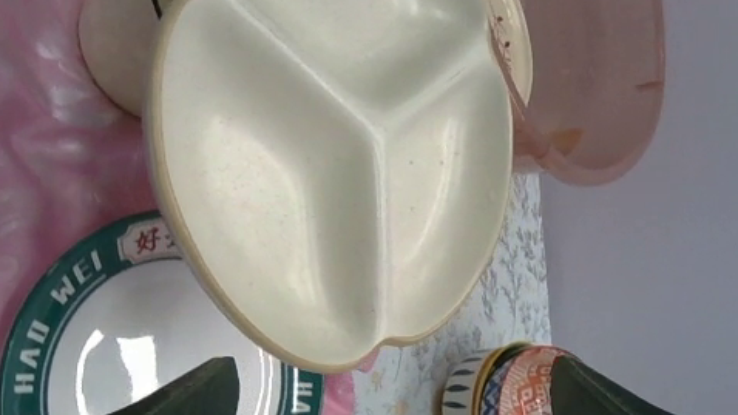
The pink satin cloth at x=22, y=161 stays put; if you carried the cream three-section divided plate at x=328, y=111 there, would you move it right or left across the image? Return JSON.
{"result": "left"}
Moving the gripper 20 cm ahead, are its fingertips carried past the pink satin cloth at x=22, y=161? Return JSON.
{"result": true}
